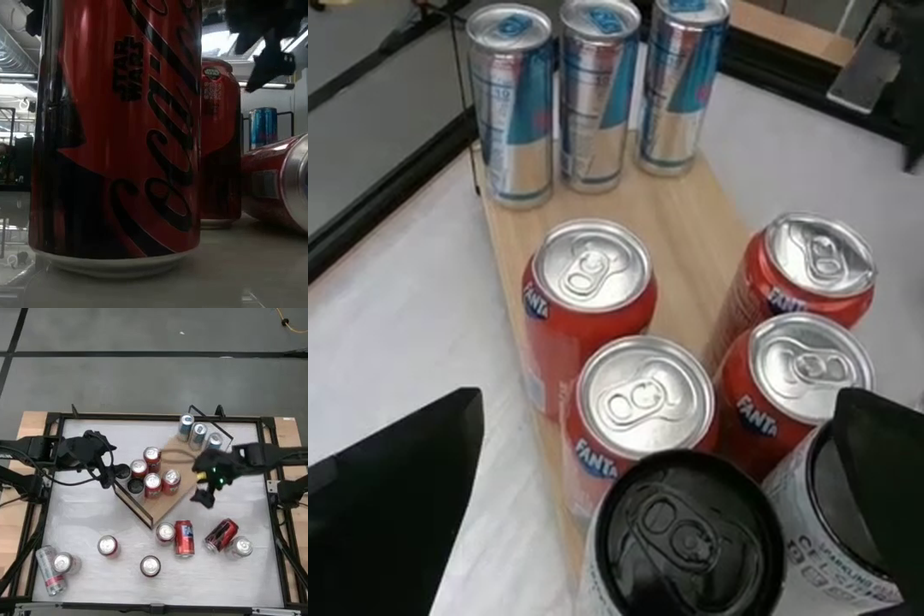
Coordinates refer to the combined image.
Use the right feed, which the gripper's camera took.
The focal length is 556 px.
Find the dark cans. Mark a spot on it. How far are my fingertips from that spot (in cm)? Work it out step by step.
Where the fingertips would meet: pixel (655, 410), depth ≈ 11.0 cm
Dark cans: pixel (651, 503), depth ≈ 16.1 cm
Forward = object depth - fingertip depth = 16.1 - 11.0 = 5.1 cm
Right of the fingertips ≈ 0.4 cm
Down from the fingertips ≈ 3.6 cm
Total distance = √(forward² + right² + down²) = √(5.1² + 0.4² + 3.6²) = 6.3 cm
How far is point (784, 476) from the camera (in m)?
0.186
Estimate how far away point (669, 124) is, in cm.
42.5
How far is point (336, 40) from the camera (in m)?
2.150
